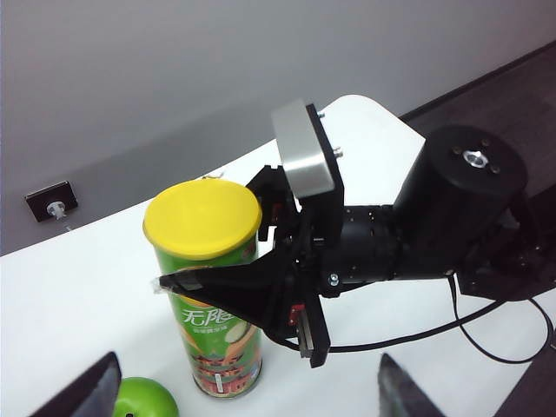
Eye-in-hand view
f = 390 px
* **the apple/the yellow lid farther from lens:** The apple.
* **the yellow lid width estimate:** 7.0 cm.
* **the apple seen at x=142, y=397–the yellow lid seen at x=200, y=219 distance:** 16.8 cm.
